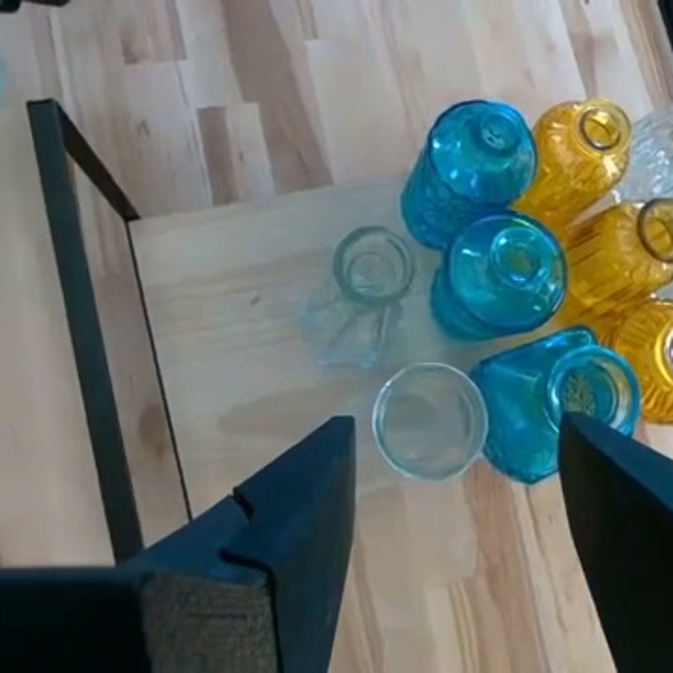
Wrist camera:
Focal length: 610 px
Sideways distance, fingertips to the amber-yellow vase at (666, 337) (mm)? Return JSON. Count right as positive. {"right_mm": 128}
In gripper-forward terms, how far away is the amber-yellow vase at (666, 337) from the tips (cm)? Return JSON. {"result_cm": 20.4}
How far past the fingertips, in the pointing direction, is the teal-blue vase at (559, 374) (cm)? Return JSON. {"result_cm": 15.3}
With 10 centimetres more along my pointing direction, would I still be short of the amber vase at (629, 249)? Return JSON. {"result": true}
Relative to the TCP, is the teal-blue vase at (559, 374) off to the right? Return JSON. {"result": true}
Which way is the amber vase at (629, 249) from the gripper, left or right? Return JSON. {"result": "right"}
